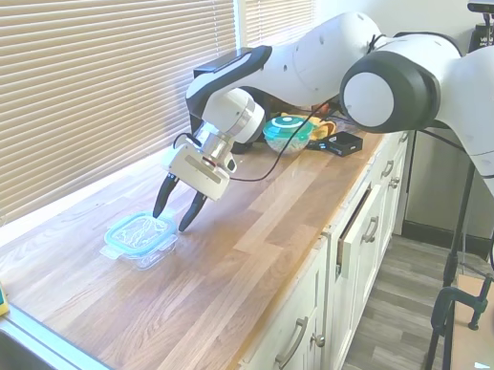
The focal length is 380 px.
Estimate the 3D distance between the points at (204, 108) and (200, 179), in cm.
18.7
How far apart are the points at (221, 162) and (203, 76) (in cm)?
20.7
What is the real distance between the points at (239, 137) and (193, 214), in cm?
22.8
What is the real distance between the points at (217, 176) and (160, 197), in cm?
15.2
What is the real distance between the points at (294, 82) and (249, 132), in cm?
20.4
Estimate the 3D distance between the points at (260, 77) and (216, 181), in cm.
34.0
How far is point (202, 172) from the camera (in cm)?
86.8
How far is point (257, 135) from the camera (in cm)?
80.3
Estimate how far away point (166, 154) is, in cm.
80.8
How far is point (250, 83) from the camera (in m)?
0.667
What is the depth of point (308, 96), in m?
0.620
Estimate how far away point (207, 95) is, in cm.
73.2
